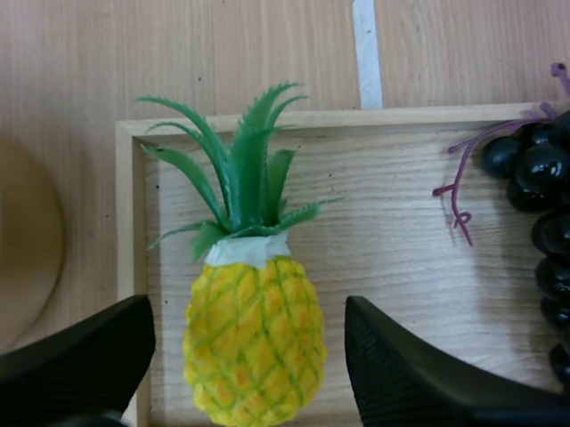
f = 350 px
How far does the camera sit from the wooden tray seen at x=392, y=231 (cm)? 17.6 cm
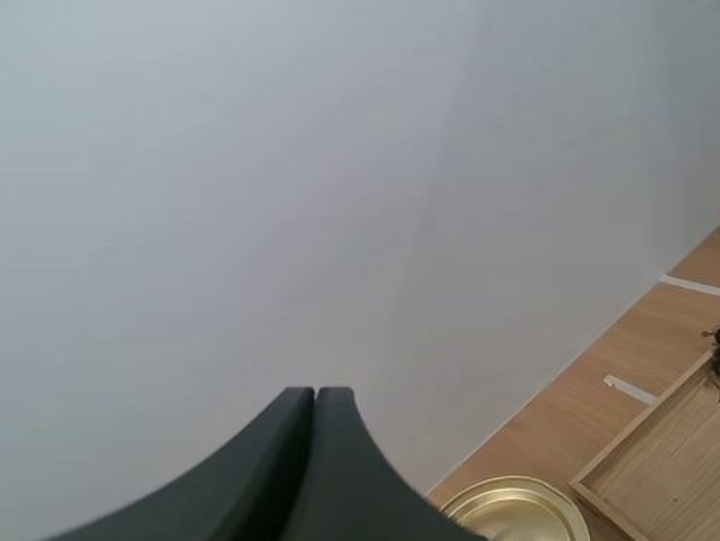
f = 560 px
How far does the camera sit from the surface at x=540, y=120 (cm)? 60.8 cm
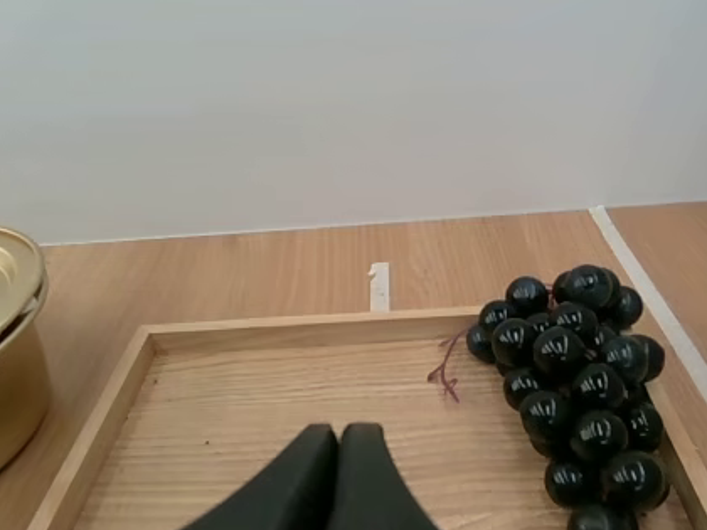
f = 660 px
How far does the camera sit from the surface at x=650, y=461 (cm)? 21.3 cm
